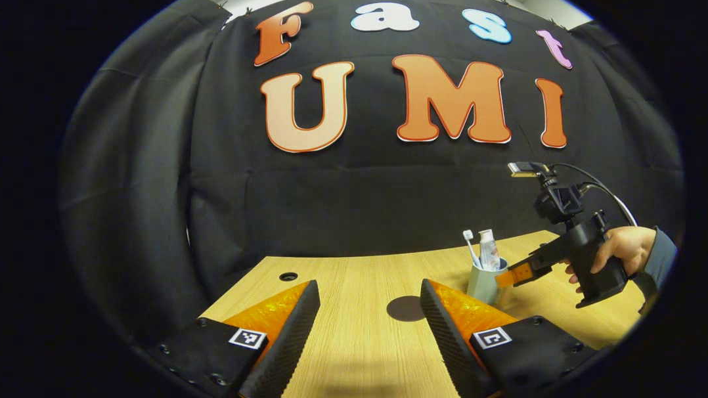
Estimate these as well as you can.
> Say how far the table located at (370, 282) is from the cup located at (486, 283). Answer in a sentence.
The real-world distance between the table located at (370, 282) and the cup located at (486, 283) is approximately 29.2 cm.
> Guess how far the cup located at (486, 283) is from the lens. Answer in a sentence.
The cup located at (486, 283) appears at a camera distance of 33.9 cm.
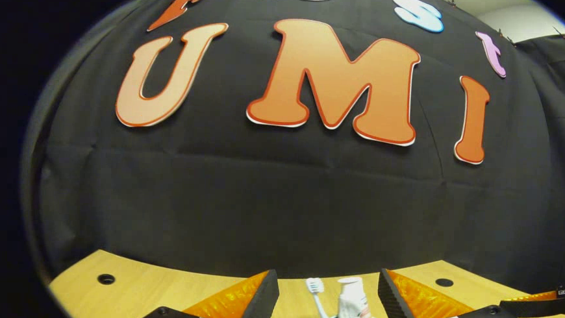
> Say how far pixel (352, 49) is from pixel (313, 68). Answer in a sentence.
The real-world distance between pixel (352, 49) and pixel (313, 68) is approximately 13.0 cm.
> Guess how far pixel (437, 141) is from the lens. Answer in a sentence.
Pixel (437, 141) appears at a camera distance of 46.6 cm.
